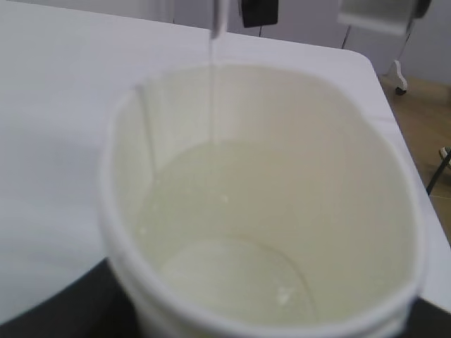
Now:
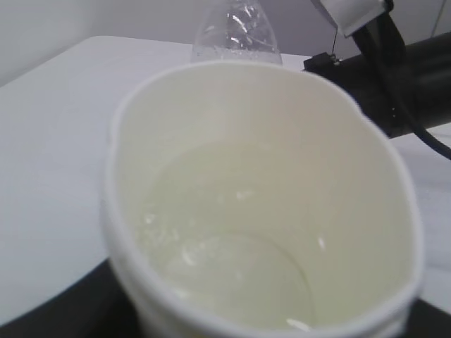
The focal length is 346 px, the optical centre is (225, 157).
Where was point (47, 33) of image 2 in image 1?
out of view
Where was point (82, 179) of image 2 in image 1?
out of view
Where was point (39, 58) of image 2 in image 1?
out of view
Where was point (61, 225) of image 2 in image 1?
out of view
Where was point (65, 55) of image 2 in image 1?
out of view
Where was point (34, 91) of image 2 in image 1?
out of view
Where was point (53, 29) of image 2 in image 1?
out of view
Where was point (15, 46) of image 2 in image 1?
out of view
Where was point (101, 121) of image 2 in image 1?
out of view
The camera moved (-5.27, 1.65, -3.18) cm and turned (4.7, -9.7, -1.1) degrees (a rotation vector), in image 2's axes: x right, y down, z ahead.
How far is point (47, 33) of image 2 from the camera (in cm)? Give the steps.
In image 1: out of view, so can't triangulate
Depth ≈ 46.3 cm
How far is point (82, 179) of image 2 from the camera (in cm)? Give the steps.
In image 1: out of view, so can't triangulate
Depth ≈ 29.2 cm
